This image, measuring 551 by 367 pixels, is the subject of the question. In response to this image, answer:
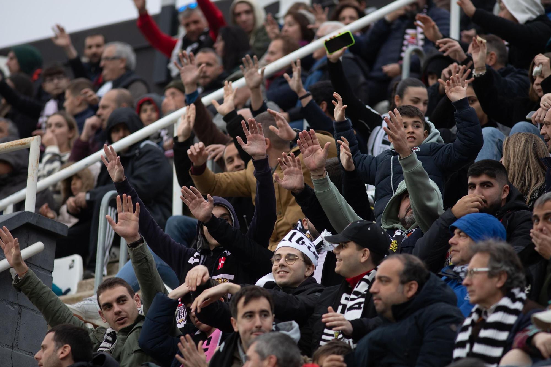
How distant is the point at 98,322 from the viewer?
14031mm

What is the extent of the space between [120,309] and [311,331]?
192 cm

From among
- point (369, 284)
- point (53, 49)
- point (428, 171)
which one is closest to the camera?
point (369, 284)

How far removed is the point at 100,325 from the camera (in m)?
14.0

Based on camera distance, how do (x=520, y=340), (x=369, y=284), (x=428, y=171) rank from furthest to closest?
(x=428, y=171)
(x=369, y=284)
(x=520, y=340)

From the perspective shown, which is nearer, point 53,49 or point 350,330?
point 350,330

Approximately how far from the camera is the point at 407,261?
8945mm

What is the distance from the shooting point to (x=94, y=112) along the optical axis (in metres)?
22.0

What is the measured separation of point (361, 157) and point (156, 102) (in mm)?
7026

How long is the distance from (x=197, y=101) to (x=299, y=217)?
2416 mm

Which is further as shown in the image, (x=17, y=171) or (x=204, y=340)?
(x=17, y=171)

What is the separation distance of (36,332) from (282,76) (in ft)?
23.4

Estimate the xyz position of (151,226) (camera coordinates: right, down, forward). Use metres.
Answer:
(-0.90, 0.31, 12.73)

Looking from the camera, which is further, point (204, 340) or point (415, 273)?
point (204, 340)

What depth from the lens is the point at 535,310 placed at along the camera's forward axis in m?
8.14

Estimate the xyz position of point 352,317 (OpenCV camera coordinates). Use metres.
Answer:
(0.43, 0.74, 9.73)

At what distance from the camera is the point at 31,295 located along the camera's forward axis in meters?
12.0

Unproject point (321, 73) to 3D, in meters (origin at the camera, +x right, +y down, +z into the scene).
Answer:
(0.47, -1.15, 18.22)

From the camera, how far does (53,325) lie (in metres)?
12.1

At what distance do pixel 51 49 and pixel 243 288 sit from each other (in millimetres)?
23943

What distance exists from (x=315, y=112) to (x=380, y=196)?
2.39 meters

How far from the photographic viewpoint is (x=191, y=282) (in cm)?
1030

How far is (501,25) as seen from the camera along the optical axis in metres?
15.8
